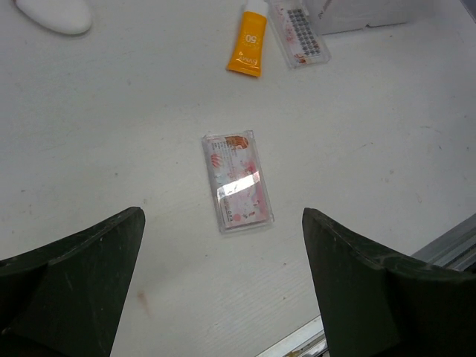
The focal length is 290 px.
1. is the orange white-capped tube at x=251, y=41 more right than the gripper fingers
Yes.
2. How far forward must the end effector still travel before its fingertips draw even with the orange white-capped tube at x=251, y=41? I need it in cm.
Roughly 31.3cm ahead of the tips.
